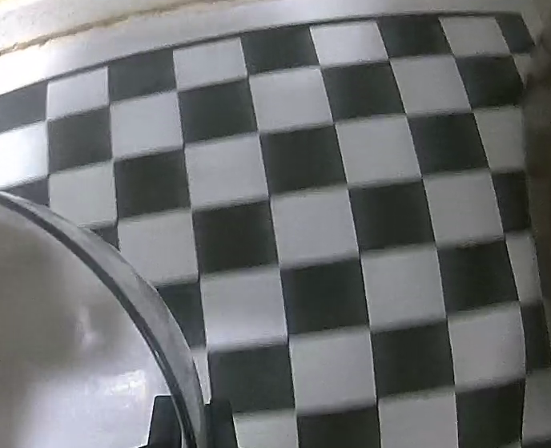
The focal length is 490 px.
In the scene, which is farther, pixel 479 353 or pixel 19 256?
pixel 479 353

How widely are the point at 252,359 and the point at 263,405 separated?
0.026 metres

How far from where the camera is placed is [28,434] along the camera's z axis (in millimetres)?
140

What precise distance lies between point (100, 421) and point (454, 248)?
21.3 cm

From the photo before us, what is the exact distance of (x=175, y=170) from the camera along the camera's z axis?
0.296m

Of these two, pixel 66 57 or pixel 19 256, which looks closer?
pixel 19 256

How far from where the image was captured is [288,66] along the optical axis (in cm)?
31.5

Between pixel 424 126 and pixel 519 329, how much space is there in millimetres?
133

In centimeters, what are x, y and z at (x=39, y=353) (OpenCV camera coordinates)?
(-7.6, 4.1, 14.5)

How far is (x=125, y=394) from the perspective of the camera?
0.145 m

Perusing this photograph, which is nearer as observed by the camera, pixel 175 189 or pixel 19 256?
pixel 19 256

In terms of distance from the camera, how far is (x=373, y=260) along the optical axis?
0.276 metres

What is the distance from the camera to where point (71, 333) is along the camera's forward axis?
146 mm

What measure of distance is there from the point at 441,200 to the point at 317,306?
96mm

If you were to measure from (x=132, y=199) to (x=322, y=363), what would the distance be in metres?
0.147

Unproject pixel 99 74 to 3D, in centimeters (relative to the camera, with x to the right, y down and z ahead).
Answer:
(-11.8, -10.5, 31.9)

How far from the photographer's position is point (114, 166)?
0.299 meters

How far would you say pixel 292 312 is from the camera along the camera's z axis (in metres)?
0.270

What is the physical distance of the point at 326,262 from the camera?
0.908 ft

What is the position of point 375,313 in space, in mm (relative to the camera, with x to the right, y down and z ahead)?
(55, 48, 268)

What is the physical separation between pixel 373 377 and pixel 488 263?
0.308 ft
